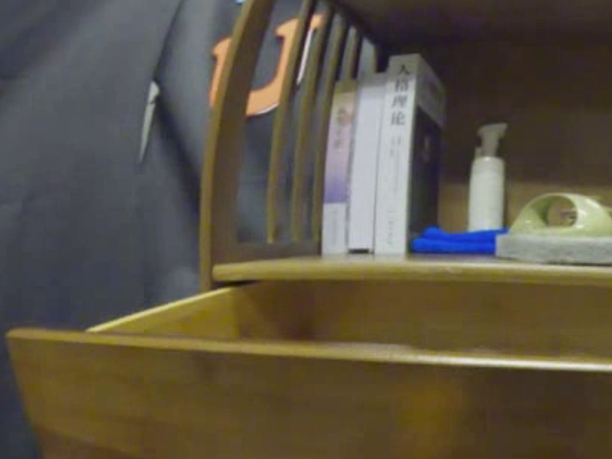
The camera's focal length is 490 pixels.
What distance is there between the blue cloth located at (x=456, y=242) and the spot at (x=244, y=433)?
[1] 71.6 cm
[2] 41.1 cm
[3] 124.9 cm
[4] 217.7 cm
Answer: 2
If you stretched a string from the pump bottle located at (x=487, y=178) straight to the spot at (x=395, y=124), how long would it be?
[1] 8.0 cm
[2] 29.7 cm
[3] 4.1 cm
[4] 15.4 cm
Answer: 4
What's the camera's distance to the spot at (x=265, y=150)?
[1] 110.9 cm
[2] 51.5 cm
Answer: 1
What distance separates the spot at (x=244, y=433) from the camera?
[1] 15.0 cm
[2] 1.7 cm
[3] 3.5 cm
[4] 7.2 cm
Answer: 1
what depth is the spot at (x=152, y=439) at
[1] 10.7 cm
[2] 17.4 cm
Answer: 2
